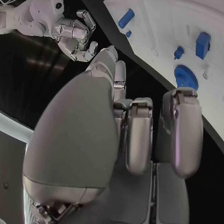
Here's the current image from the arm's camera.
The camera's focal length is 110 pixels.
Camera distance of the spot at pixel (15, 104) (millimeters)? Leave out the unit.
917

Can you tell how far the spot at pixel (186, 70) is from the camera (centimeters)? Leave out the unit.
16.8

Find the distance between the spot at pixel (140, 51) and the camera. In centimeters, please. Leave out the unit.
32.1

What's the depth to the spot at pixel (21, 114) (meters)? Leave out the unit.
1.029

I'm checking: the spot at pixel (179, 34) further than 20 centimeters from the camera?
no

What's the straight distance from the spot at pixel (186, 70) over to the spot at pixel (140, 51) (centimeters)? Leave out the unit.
19.1

